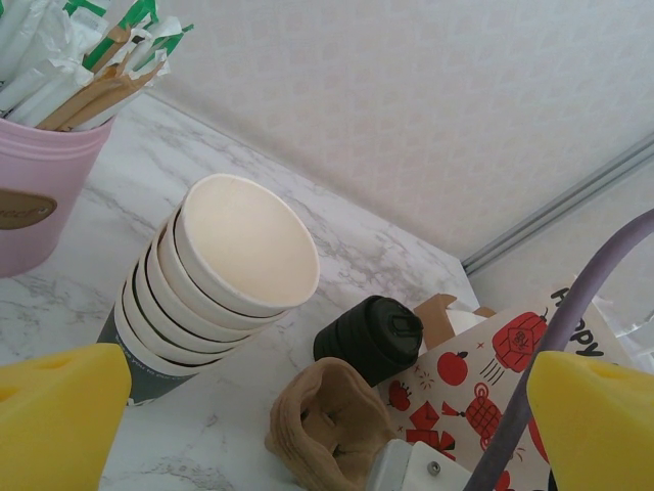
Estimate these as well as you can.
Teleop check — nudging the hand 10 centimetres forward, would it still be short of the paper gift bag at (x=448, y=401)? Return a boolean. true
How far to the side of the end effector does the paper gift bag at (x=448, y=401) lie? Best guess: 12.9 centimetres right.
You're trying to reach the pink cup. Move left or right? My answer: left.
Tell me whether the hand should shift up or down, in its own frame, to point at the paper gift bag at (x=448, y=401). Move down.
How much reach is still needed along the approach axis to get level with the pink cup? 15.6 centimetres in the pointing direction.
